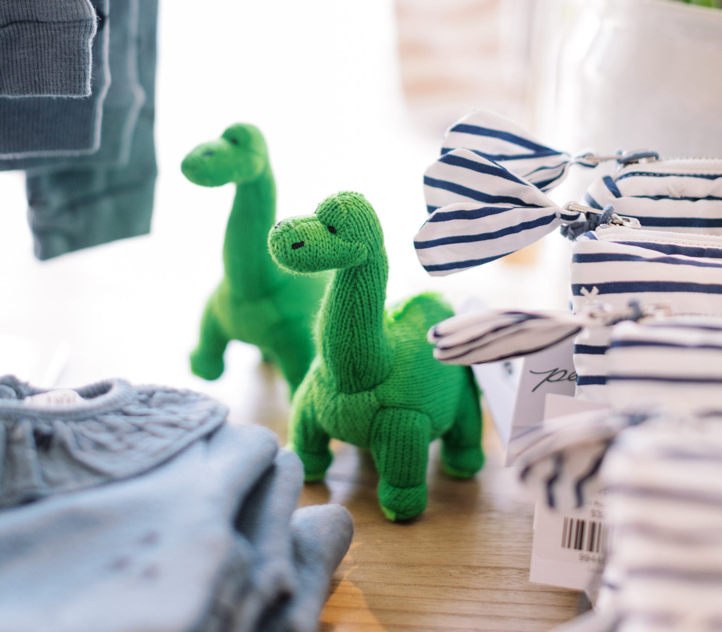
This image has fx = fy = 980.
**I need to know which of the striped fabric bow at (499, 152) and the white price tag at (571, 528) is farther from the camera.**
the striped fabric bow

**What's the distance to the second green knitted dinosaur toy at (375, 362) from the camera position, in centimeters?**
45.1 centimeters

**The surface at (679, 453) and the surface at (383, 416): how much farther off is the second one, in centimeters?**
13.9 centimeters

